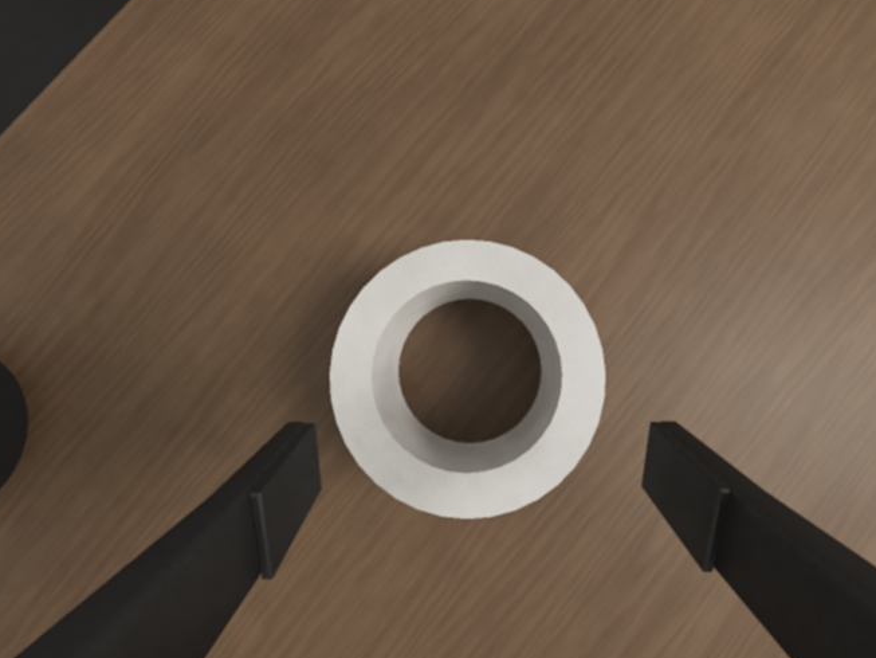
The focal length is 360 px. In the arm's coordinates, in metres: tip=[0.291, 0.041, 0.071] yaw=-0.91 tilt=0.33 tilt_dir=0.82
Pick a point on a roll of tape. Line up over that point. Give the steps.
Roll of tape: pixel (432, 457)
Spot straight below the gripper: (481, 408)
Offset right in the image ≈ -0.022 m
Offset up in the image ≈ -0.015 m
Image right, in the arm's axes = (cos(yaw), sin(yaw)) = (cos(-0.91), sin(-0.91)) = (0.614, -0.790)
Image up, in the arm's axes = (-sin(yaw), cos(yaw)) = (0.790, 0.614)
Move = offset right · image right + offset up · image up = -0.022 · (0.614, -0.790) + (-0.015) · (0.790, 0.614) = (-0.025, 0.008) m
New position = tip + move = (0.291, 0.041) + (-0.025, 0.008) = (0.266, 0.049) m
Length of the move = √((-0.025)² + 0.008²) = 0.026 m
Already lined up (within 0.02 m)? 0.026 ≥ 0.02, so no
